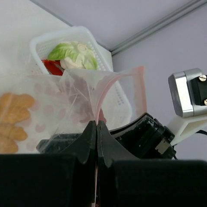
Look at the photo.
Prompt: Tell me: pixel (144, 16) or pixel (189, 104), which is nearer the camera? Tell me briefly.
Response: That would be pixel (189, 104).

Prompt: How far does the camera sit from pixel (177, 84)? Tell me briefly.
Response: The depth is 14.6 cm.

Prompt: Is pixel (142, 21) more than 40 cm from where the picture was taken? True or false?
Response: True

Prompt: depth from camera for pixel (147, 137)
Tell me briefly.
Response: Around 13.3 cm.

